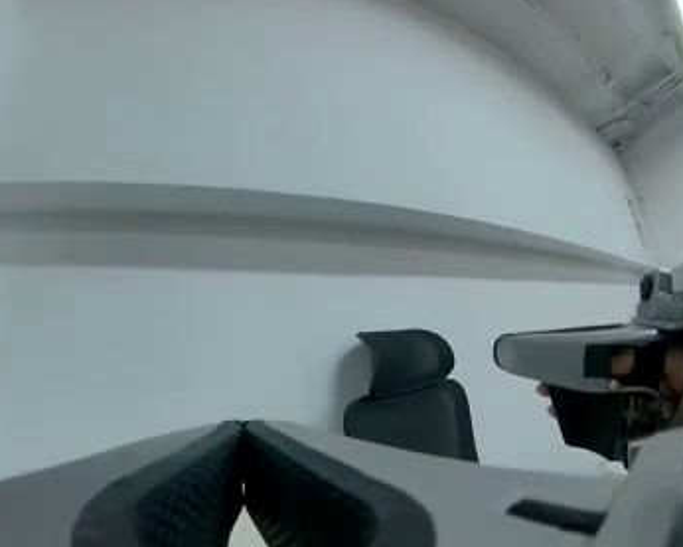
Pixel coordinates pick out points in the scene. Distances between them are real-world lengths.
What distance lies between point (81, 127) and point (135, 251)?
346mm

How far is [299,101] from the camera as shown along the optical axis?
826 mm

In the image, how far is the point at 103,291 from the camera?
1.844ft

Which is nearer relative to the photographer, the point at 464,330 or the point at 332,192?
the point at 332,192

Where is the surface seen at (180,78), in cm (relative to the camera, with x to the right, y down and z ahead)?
(-40.4, -55.6, 65.4)

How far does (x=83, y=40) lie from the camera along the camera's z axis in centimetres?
53.2

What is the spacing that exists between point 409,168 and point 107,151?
2.828 feet

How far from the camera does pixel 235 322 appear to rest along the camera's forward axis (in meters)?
0.72

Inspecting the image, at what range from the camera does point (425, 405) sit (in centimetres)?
85.2

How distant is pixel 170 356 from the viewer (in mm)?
612

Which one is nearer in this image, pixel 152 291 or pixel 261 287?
pixel 152 291

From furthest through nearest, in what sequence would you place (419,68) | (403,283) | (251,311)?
(419,68) > (403,283) > (251,311)

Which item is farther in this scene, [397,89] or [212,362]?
[397,89]

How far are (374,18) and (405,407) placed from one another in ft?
5.47

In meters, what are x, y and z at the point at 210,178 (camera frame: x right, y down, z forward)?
(-0.287, -0.222, 0.615)

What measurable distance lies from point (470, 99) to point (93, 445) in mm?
1964

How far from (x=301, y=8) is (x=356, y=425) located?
1509 mm

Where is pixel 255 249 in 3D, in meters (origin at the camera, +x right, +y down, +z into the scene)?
(-0.232, -0.067, 0.797)

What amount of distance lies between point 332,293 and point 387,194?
323mm

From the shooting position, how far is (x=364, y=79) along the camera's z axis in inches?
40.20

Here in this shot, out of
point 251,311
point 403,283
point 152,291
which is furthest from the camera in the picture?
point 403,283

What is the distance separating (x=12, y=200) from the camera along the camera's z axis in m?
0.42

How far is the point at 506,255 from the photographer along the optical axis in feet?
4.58
